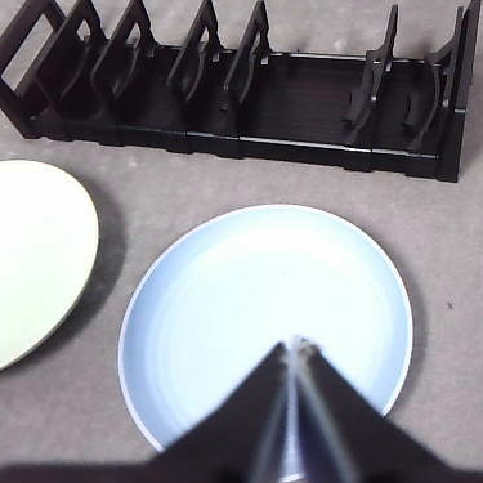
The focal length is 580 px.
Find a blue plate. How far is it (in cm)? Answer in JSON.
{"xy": [265, 276], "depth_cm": 43.8}
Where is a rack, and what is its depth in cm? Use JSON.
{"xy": [376, 110], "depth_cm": 44.9}
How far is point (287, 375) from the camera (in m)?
0.113
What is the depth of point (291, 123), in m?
0.503
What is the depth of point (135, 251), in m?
0.467
